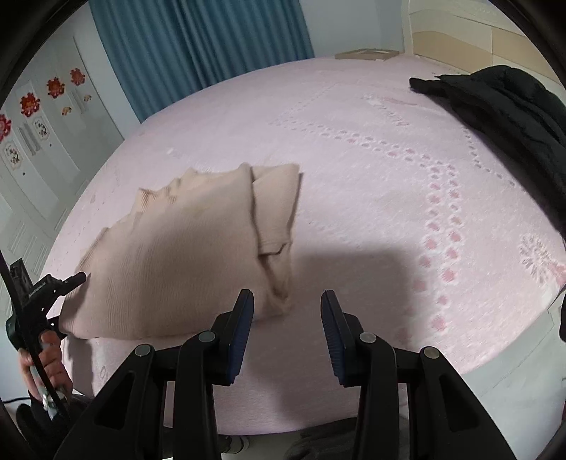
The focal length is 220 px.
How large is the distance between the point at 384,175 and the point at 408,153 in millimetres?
78

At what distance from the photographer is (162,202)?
32.2 cm

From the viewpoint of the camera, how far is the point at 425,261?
0.178 meters

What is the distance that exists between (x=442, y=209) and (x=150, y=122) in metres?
1.504

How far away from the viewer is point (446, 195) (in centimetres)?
21.8

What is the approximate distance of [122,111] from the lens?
1.582 m

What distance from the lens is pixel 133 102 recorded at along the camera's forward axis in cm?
149.8

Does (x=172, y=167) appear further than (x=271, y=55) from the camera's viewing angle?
No

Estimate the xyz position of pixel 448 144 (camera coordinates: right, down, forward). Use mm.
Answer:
(284, -172, 281)

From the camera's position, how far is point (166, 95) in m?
1.582

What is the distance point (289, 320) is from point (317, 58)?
159.7 cm

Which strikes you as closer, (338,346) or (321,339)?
(338,346)

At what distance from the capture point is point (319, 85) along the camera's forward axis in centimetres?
59.5

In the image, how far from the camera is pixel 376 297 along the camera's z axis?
17.1 cm

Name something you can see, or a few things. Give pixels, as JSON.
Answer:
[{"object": "beige ribbed-knit sweater", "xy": [184, 248]}]

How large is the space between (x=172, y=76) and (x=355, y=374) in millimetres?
2429

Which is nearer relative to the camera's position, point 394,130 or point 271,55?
point 394,130

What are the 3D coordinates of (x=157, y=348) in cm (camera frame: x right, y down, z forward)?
(-13.6, 11.2, 18.0)
